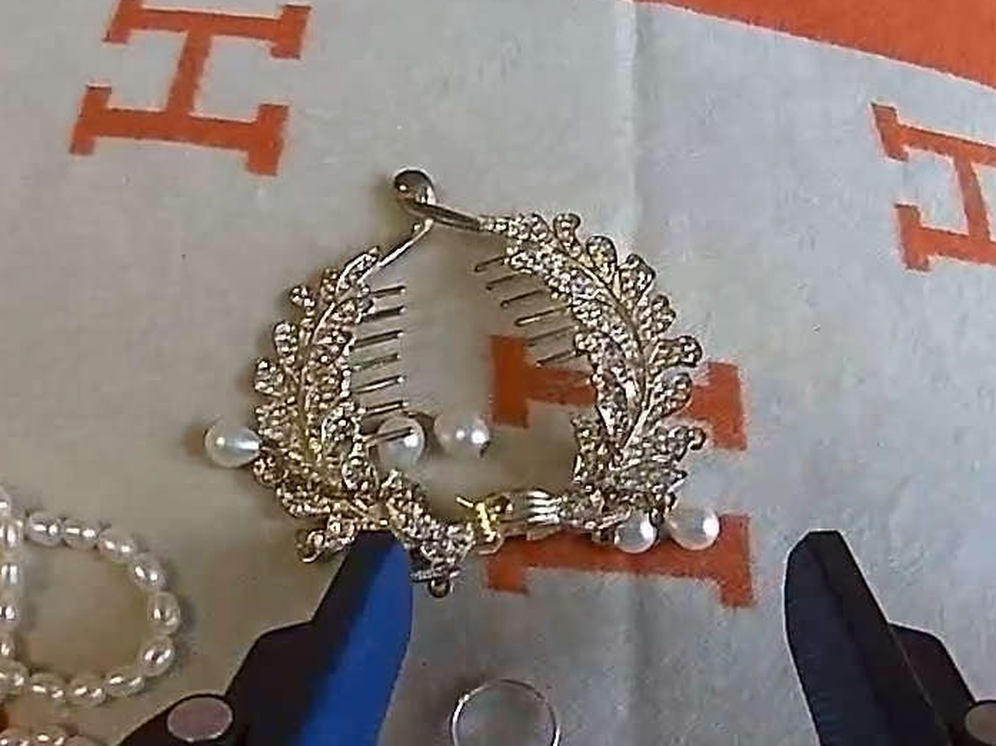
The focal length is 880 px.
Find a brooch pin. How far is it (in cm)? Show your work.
Location: (333, 449)
Edge pixels: (272, 340), (685, 457)
Span in the image = √((685 − 272)² + (457 − 340)²) = 429 px
True span ≈ 7.3 cm
Distance = focal length × true span / span in the image = 880 × 7.3 / 429 = 15.0 cm
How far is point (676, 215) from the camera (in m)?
0.170
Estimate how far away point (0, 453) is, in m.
0.126
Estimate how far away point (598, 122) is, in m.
0.175
